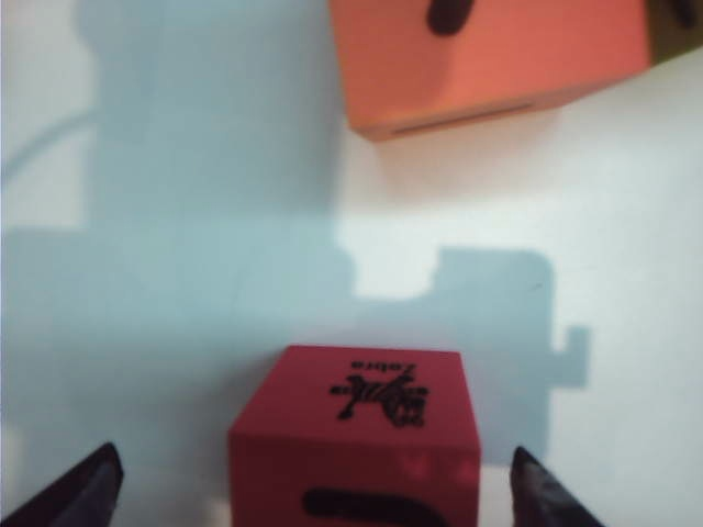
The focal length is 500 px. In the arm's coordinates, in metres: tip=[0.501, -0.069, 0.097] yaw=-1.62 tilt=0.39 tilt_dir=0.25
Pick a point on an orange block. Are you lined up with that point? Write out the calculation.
Orange block: at (521, 55)
Going straight down, the gripper lands at: (317, 452)
Error right in the image ≈ 0.033 m
Error up in the image ≈ 0.075 m
Image right, in the arm's axes = (cos(yaw), sin(yaw)) = (cos(-1.62), sin(-1.62)) = (-0.049, -0.999)
Image up, in the arm's axes = (-sin(yaw), cos(yaw)) = (0.999, -0.049)
Move = error right × image right + error up × image up = 0.033 × (-0.049, -0.999) + 0.075 × (0.999, -0.049) = (0.073, -0.037) m
Goal = tip + move = (0.501, -0.069) + (0.073, -0.037) = (0.574, -0.106) m
Distance to move = √(0.073² + (-0.037)²) = 0.082 m
Lined up (within 0.02 m)? 0.082 ≥ 0.02, so no
